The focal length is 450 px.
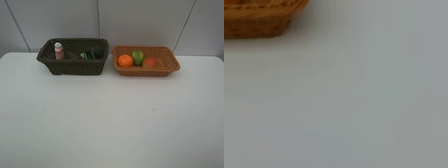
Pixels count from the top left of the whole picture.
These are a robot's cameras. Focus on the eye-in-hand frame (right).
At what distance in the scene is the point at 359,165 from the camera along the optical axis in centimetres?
42.4

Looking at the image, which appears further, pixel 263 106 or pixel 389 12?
pixel 389 12

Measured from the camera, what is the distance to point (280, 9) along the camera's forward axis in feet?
1.555

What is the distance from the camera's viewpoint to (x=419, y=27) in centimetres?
55.8

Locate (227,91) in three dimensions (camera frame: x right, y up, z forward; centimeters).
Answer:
(-11.7, -0.8, 47.9)

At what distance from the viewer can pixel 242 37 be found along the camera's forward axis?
20.87 inches

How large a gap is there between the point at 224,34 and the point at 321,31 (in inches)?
4.62

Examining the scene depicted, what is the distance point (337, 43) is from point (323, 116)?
110 mm

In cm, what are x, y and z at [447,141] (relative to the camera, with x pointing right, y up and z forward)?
(10.5, -5.5, 44.7)

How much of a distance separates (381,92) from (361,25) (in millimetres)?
110

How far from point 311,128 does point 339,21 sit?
168 millimetres

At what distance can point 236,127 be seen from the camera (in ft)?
1.471

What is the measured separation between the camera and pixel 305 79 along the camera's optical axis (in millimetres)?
495

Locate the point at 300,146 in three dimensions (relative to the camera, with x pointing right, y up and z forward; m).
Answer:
(-0.034, -0.061, 0.436)

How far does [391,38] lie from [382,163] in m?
0.175

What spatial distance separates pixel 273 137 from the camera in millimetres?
442

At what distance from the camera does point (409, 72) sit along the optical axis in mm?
506

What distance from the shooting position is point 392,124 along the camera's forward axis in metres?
0.457

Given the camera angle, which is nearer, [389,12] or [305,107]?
[305,107]

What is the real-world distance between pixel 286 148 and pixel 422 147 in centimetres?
13.0

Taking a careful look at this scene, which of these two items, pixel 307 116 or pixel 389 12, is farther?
pixel 389 12
